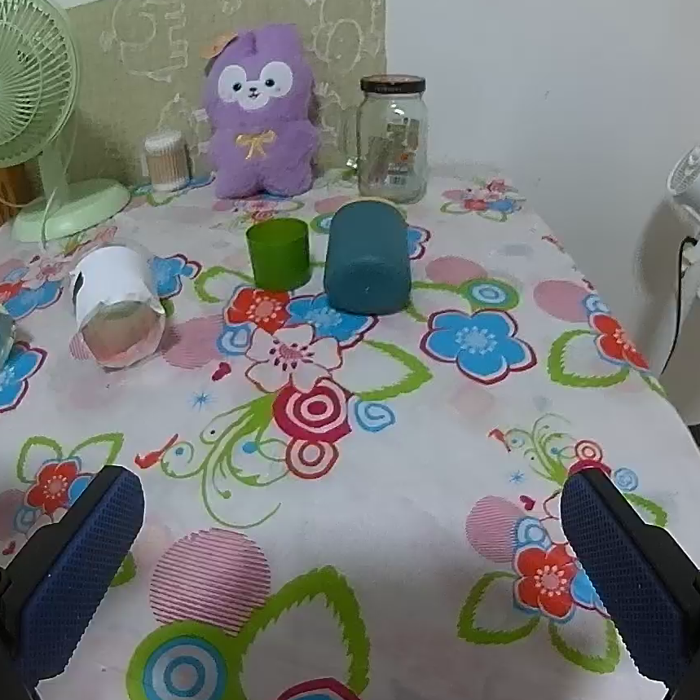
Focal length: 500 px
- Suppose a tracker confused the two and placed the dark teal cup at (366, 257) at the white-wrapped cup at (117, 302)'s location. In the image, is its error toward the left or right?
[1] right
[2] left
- 2
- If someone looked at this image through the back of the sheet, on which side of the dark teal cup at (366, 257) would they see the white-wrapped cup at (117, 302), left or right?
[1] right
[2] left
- 1
